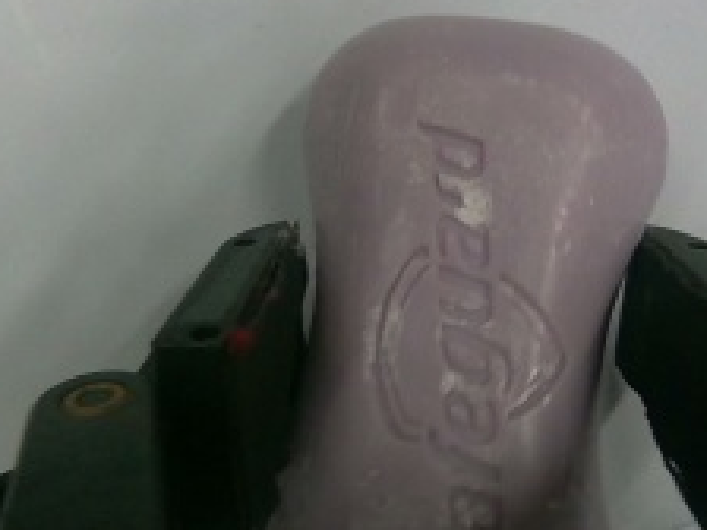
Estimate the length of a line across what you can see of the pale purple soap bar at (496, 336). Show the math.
True size ≈ 3.4 cm
Edges: (318, 320), (601, 346)
Apparent size = √((601 - 318)² + (346 - 320)²) = 284 px
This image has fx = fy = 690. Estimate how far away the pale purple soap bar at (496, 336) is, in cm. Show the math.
Depth = focal length · true size / apparent size = 690 · 3.4 / 284 = 8.3 cm
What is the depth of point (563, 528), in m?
0.077
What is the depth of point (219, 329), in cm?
7.1
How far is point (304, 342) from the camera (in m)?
0.090
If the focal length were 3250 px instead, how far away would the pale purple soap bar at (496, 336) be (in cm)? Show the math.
Depth = focal length · true size / apparent size = 3250 · 3.4 / 284 = 38.9 cm
